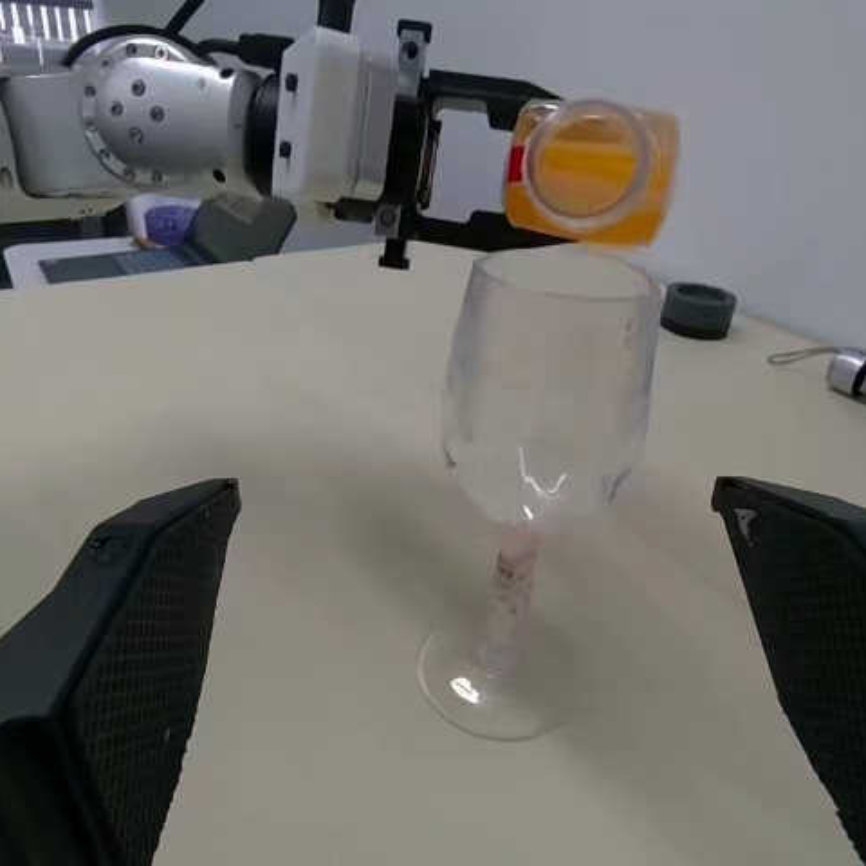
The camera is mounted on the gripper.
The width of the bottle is 2.1 inches.
